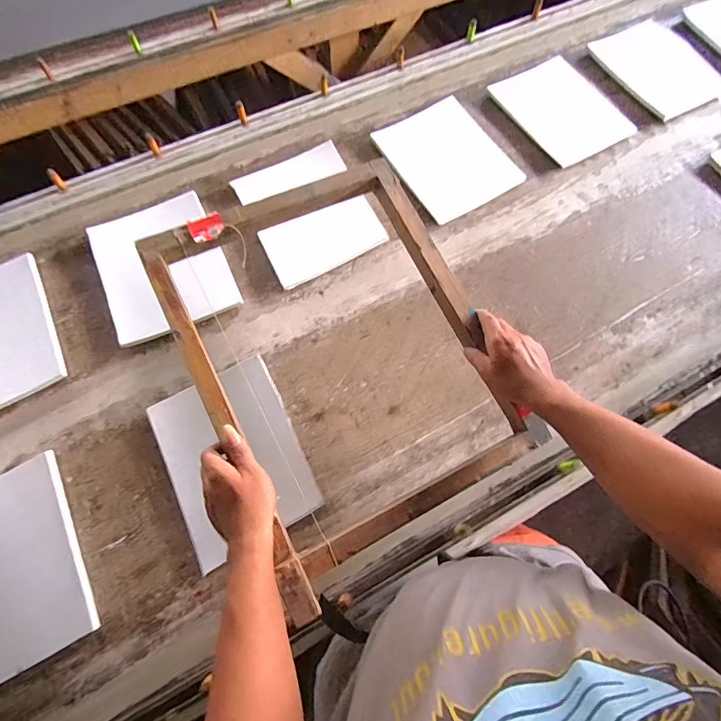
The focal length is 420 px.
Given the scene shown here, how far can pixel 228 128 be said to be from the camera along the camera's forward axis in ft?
2.832

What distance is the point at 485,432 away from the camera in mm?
681

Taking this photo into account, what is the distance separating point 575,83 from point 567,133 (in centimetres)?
15.0

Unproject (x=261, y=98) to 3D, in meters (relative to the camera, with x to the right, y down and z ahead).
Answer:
(-0.333, -0.879, 1.410)

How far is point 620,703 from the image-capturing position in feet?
0.803

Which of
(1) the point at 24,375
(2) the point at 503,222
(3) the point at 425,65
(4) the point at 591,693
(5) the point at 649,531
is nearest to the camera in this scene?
(4) the point at 591,693

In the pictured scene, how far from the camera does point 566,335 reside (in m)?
0.737

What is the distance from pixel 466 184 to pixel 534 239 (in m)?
0.177

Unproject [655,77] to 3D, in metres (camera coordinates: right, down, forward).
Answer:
(0.658, -0.632, 0.940)

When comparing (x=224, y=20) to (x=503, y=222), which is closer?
(x=503, y=222)

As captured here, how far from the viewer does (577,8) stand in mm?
988

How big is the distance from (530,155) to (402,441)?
656mm

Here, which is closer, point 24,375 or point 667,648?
point 667,648

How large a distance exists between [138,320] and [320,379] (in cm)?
33.0

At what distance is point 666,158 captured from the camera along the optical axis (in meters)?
0.874

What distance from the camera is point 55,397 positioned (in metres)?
0.688

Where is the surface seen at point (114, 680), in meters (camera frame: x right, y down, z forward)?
(-0.325, 0.423, 0.556)

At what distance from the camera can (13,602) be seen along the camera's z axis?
1.909 feet

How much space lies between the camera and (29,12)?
1.073 meters

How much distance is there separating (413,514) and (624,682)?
0.943 feet

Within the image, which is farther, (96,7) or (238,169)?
(96,7)

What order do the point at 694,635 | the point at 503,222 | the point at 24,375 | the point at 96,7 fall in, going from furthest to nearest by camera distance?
the point at 96,7, the point at 503,222, the point at 24,375, the point at 694,635

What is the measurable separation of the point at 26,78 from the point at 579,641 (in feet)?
4.524
